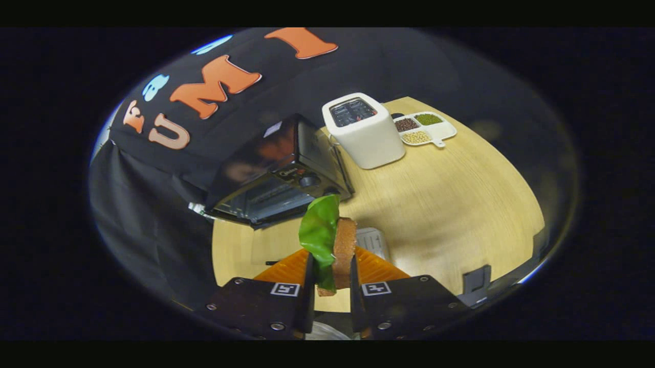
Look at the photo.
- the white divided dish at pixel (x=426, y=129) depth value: 34.7 centimetres
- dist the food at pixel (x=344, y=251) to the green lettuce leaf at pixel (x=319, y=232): 2.6 centimetres
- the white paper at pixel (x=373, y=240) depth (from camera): 25.2 centimetres
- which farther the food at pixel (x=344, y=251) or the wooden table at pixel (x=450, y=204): The wooden table
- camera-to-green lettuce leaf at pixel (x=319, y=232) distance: 12.9 centimetres
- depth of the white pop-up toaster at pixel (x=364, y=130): 28.3 centimetres
